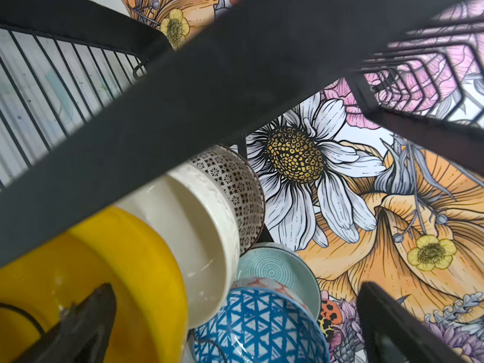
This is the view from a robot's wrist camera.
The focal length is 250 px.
Aiming the tool tip at the yellow bowl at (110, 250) without moving forward requires 0.047 m to the left and 0.016 m up.
The yellow bowl lies ahead of the gripper tips, along the gripper axis, by 0.007 m.
